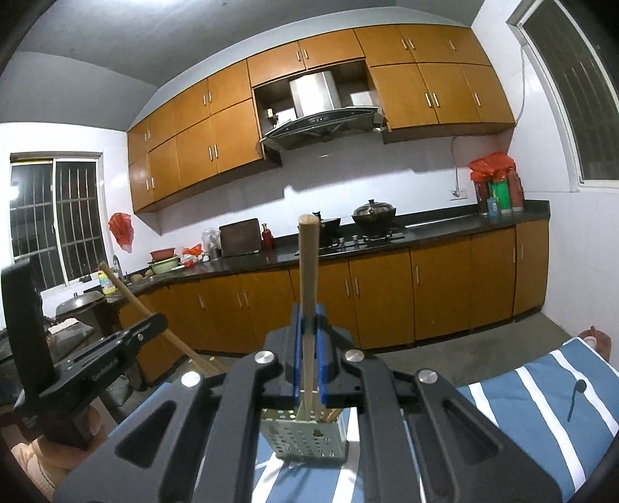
viewer distance to the spot at pixel (344, 113) (feet) ... 4.4
sensor-to-pale green perforated utensil holder @ (306, 441) distance (feet) ... 0.9
the spot at pixel (338, 231) camera depth (feet) ... 6.3
the pale green perforated utensil holder @ (306, 441) ↔ the spot at pixel (358, 266) distance (feet) ... 3.9
the spot at pixel (158, 230) ↔ the spot at pixel (344, 113) distance (feet) ... 7.6
